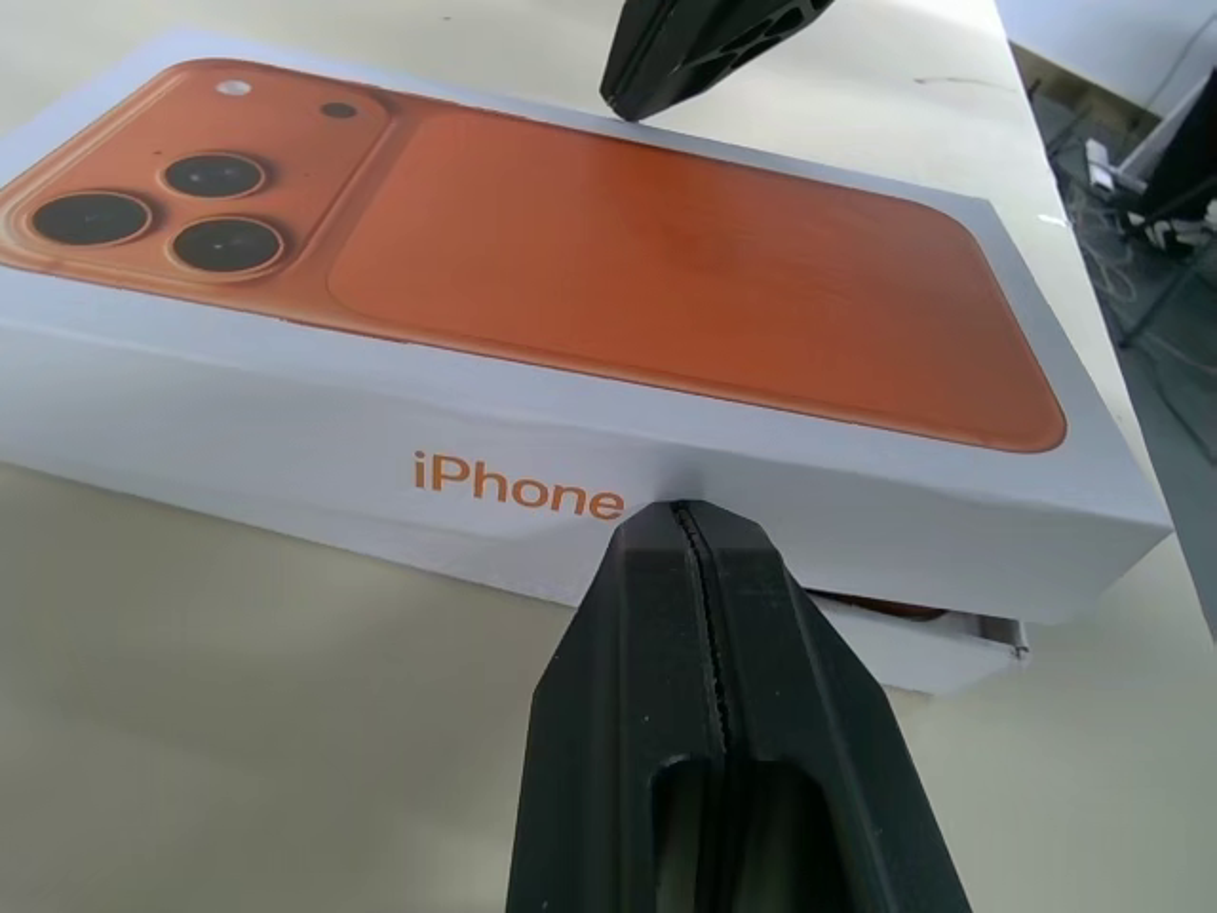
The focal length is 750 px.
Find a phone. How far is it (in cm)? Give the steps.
Position in the image: (255, 189)
Endpoints: (57, 150), (1024, 337)
Size in the image = sqrt((1024 - 57)^2 + (337 - 150)^2) = 985 px
Real size: about 16.0 cm
Distance = focal length * real size / size in the image = 750 * 16.0 / 985 = 12.2 cm
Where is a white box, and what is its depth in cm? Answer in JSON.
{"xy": [255, 419], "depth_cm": 9.9}
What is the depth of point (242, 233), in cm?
11.0
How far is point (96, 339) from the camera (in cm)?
9.3
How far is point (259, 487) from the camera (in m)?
0.11
